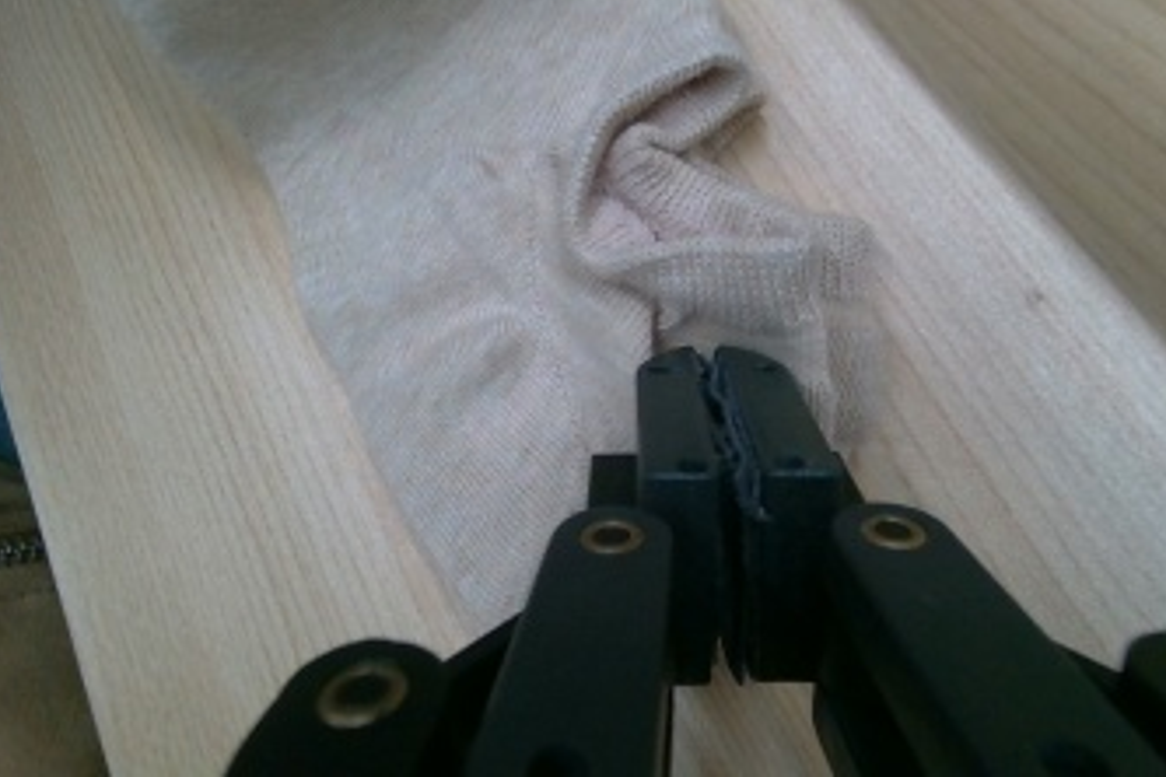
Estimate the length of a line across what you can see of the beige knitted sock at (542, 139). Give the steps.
True size ≈ 8.6 cm
Opposite edges: (298, 282), (728, 31)
Size in the image = √((728 − 298)² + (282 − 31)²) = 498 px
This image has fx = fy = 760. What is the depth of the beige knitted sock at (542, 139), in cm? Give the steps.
Depth = focal length × true size ÷ size in the image = 760 × 8.6 ÷ 498 = 13.1 cm
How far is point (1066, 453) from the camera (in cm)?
10.6
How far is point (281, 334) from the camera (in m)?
0.14
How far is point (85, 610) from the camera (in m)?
0.13
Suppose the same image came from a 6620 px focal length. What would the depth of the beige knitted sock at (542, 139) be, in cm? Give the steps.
Depth = focal length × true size ÷ size in the image = 6620 × 8.6 ÷ 498 = 114.3 cm
